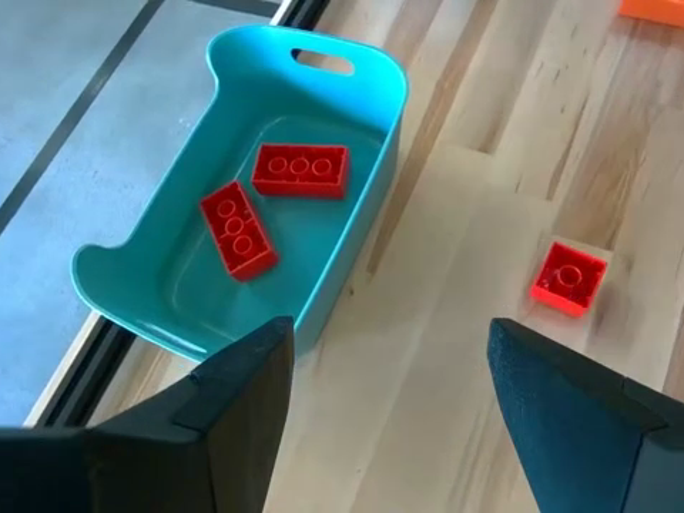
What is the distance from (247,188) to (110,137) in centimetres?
141.1

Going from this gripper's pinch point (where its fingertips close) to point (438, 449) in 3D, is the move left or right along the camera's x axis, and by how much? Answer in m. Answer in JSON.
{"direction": "right", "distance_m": 0.041}

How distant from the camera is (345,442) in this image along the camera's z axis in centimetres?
27.1

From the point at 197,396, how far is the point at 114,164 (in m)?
1.604

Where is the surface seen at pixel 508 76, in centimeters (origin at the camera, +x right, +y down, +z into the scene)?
(12.4, -13.5, 34.0)

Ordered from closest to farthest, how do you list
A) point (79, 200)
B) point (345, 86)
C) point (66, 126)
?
point (345, 86), point (79, 200), point (66, 126)

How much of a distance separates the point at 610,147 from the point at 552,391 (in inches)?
11.19

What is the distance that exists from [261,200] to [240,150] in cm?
4.5

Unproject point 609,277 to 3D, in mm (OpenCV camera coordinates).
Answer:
(162, 13, 272)

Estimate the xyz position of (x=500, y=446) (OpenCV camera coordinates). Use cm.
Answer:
(8.8, 10.6, 25.1)

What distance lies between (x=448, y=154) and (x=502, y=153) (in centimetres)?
3.7

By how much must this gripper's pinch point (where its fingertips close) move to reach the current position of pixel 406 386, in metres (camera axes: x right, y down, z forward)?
(0.025, 0.058, 0.165)

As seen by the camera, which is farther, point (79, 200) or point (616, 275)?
point (79, 200)

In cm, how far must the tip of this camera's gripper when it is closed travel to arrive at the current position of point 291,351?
2.6

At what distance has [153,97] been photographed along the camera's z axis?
1563 mm

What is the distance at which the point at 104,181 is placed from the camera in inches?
57.55

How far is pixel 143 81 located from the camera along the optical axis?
1600 mm

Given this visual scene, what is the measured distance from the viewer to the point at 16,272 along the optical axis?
55.16 inches

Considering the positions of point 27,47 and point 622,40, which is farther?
point 27,47

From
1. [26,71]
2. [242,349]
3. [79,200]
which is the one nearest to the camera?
[242,349]

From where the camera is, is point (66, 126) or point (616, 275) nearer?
point (616, 275)

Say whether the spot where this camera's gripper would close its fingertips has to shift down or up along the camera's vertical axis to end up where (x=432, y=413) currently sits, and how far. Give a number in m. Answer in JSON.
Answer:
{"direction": "down", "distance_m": 0.072}

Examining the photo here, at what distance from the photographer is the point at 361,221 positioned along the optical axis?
10.21 inches

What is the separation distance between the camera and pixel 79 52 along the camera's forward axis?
172.6 centimetres

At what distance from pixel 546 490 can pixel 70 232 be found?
62.55 inches

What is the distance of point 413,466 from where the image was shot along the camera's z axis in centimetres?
25.8

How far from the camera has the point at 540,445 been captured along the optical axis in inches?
3.21
